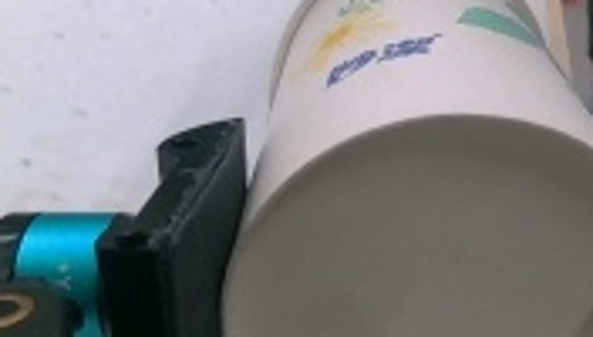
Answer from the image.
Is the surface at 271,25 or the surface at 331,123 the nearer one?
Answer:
The surface at 331,123
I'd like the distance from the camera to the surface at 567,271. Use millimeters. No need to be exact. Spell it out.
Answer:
Seventy-seven millimetres
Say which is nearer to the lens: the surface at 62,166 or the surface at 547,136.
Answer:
The surface at 547,136
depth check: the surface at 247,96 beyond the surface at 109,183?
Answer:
Yes
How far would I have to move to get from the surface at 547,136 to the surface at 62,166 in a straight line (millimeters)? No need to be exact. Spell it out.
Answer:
Two hundred twenty-six millimetres
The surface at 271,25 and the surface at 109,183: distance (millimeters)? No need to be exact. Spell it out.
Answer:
One hundred twenty-six millimetres
